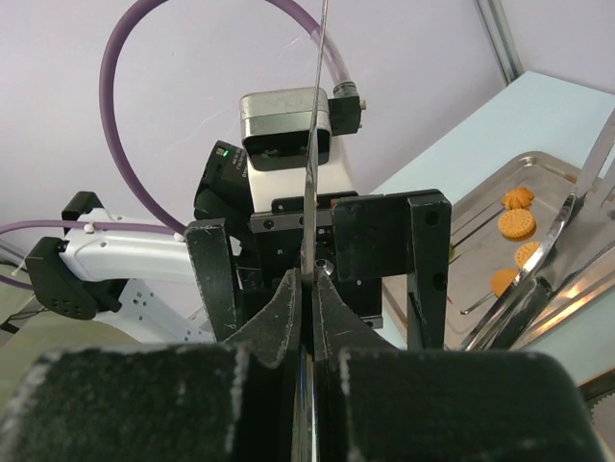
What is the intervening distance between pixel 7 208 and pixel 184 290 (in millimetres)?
392

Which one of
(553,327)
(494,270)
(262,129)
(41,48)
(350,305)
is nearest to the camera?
(262,129)

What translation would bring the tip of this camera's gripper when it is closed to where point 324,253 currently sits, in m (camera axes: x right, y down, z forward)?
(0.009, -0.005, 0.078)

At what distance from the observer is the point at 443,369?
3.2 cm

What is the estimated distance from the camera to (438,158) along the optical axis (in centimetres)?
75.2

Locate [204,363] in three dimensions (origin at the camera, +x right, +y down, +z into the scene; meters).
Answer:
(-0.009, 0.011, 0.033)

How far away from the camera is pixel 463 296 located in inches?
21.21

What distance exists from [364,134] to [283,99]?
2.137ft

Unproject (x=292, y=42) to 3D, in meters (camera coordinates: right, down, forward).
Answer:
(-0.034, -0.339, 0.665)

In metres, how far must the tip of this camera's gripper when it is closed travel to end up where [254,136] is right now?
0.07

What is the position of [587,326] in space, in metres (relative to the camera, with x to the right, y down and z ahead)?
(0.314, 0.106, 0.423)

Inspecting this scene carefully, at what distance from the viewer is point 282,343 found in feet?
0.25

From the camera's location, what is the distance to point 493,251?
552 millimetres

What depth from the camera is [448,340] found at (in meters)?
0.52

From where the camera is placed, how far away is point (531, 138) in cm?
63.5

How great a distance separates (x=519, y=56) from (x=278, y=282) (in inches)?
30.60

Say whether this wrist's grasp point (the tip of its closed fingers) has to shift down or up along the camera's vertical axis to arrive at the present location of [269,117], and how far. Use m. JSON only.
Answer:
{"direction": "up", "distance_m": 0.070}

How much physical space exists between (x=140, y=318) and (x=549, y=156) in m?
0.64

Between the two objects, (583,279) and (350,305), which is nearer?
(350,305)

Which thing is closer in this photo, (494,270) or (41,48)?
(494,270)

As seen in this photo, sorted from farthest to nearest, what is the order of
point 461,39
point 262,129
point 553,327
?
1. point 461,39
2. point 553,327
3. point 262,129

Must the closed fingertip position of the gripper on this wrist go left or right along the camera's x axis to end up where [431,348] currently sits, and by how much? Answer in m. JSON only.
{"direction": "right", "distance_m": 0.062}

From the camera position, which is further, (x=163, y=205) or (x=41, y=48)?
(x=163, y=205)

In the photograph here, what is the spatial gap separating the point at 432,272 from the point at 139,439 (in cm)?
18.1

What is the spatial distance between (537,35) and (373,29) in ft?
0.94

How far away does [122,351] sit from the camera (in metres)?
0.03

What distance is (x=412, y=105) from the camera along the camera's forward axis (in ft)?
2.57
